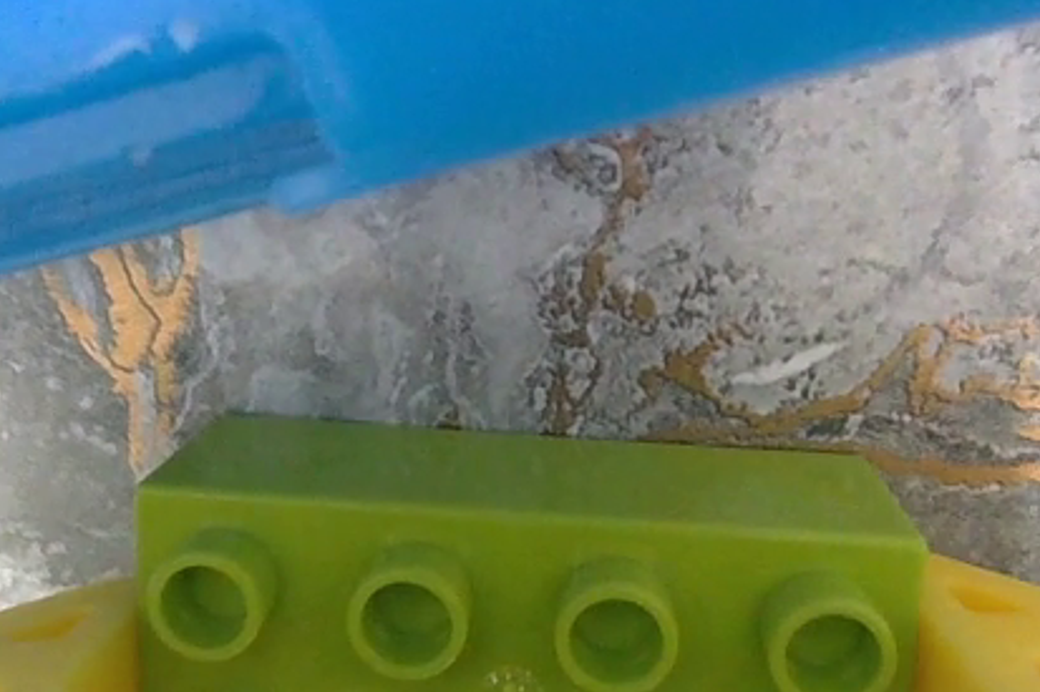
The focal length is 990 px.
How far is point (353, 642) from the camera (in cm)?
7.6
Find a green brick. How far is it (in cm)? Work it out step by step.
Position in the image: (421, 635)
Endpoints: (145, 625), (916, 648)
Apparent size = sqrt((916 - 145)^2 + (648 - 625)^2) = 771 px
Physical size ≈ 6.1 cm
Depth = focal length * physical size / apparent size = 990 * 6.1 / 771 = 7.8 cm
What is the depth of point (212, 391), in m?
0.098
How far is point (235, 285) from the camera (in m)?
0.096
